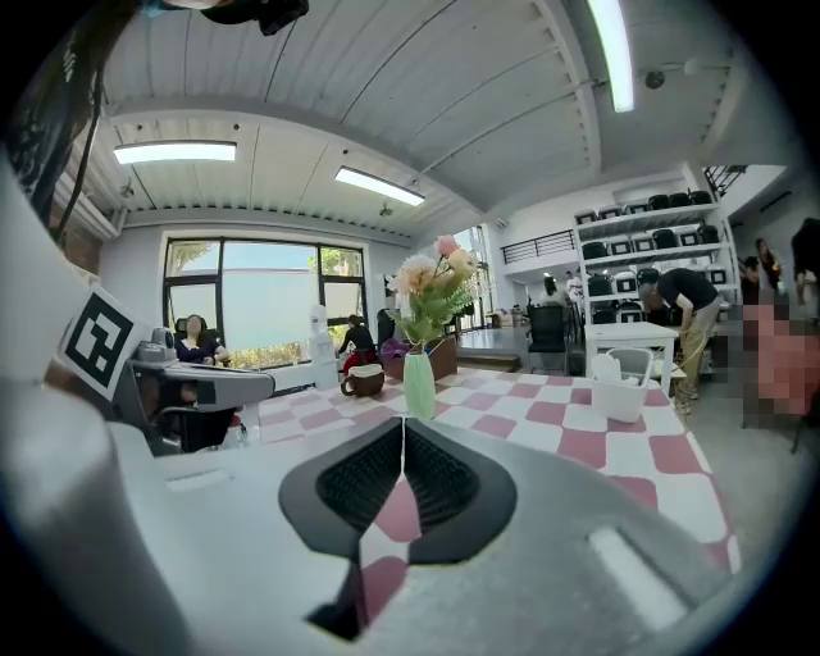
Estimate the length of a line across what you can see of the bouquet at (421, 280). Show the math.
Actual size ≈ 12.1 cm
Edges: (404, 263), (454, 313)
Size in the image = √((454 − 404)² + (313 − 263)²) = 71 px
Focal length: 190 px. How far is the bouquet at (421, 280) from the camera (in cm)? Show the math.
Depth = focal length × actual size ÷ size in the image = 190 × 12.1 ÷ 71 = 32.4 cm
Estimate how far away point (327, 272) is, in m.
3.489
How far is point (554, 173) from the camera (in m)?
1.985
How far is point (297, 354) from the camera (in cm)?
309.7
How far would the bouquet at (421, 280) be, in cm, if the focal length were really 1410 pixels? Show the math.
Depth = focal length × actual size ÷ size in the image = 1410 × 12.1 ÷ 71 = 240.3 cm
